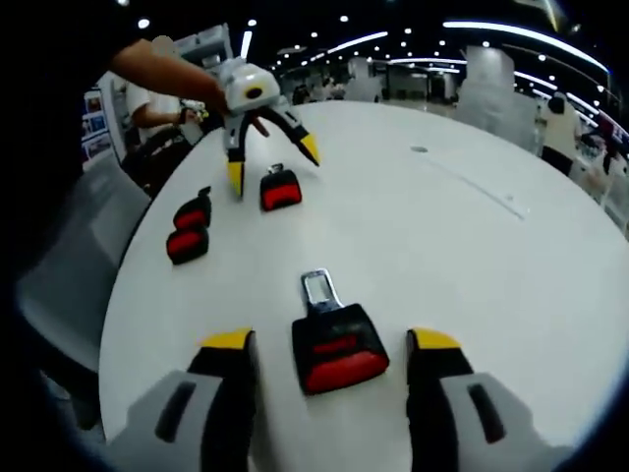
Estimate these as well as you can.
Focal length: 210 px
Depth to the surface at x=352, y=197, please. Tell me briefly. The distance from the camera to the surface at x=352, y=197 is 25.3 centimeters.
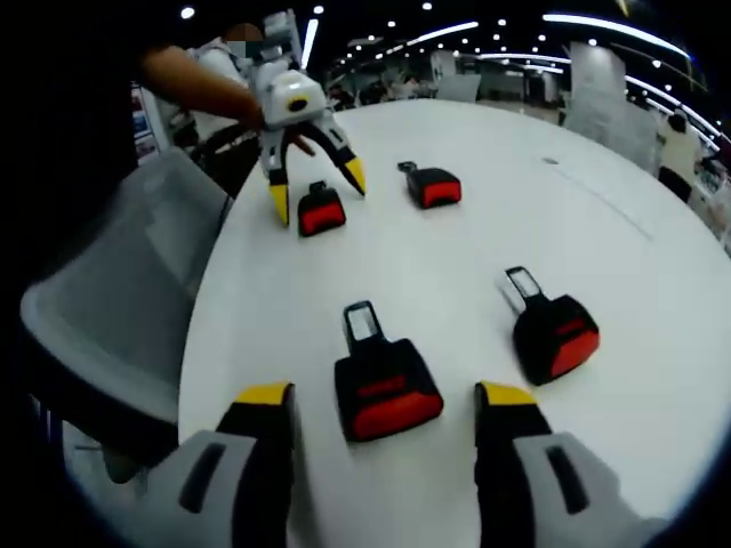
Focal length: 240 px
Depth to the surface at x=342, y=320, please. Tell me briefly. The distance from the camera to the surface at x=342, y=320 is 17.1 centimeters.
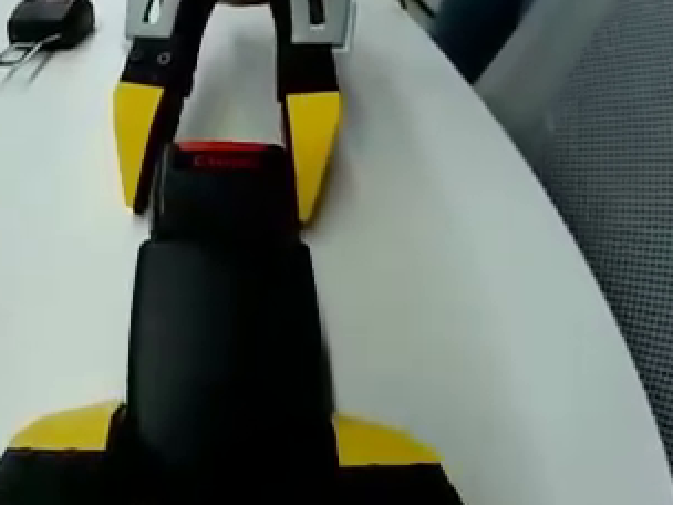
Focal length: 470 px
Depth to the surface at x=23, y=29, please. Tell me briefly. The distance from the camera to the surface at x=23, y=29 is 21.6 centimeters.
